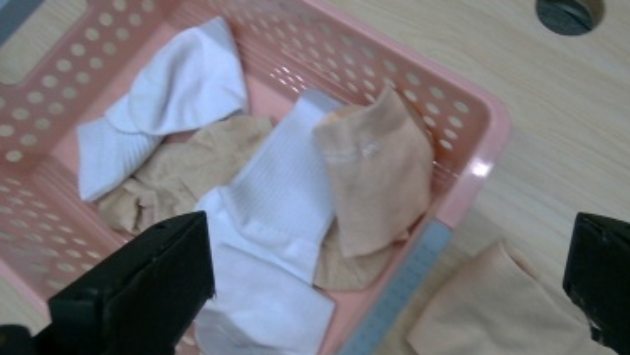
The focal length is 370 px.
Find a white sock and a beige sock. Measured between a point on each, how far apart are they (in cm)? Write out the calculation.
White sock: pixel (262, 322), depth ≈ 23.0 cm
Beige sock: pixel (194, 165), depth ≈ 24.9 cm
Difference in the image plane ≈ 11.3 cm
Depth difference = 24.9 - 23.0 = 1.9 cm
Straight-line distance = √(difference in the image plane² + depth difference²) = √(11.3² + 1.9²) = 11.5 cm
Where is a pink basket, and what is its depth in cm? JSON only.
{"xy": [308, 49], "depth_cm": 24.4}
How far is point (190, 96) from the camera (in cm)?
26.8
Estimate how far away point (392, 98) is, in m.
0.20
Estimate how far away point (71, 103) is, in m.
0.28
